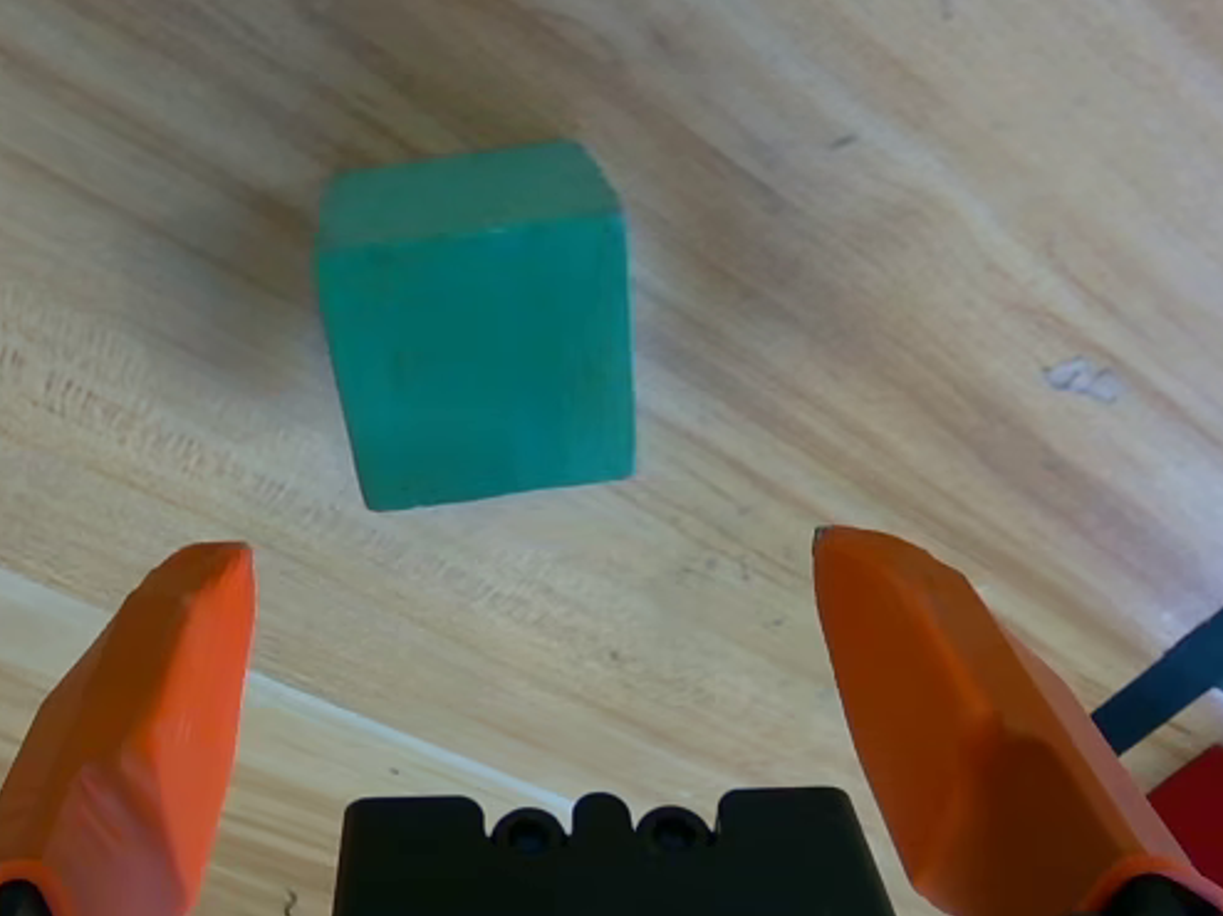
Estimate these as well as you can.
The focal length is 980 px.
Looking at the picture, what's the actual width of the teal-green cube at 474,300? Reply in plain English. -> 0.040 meters
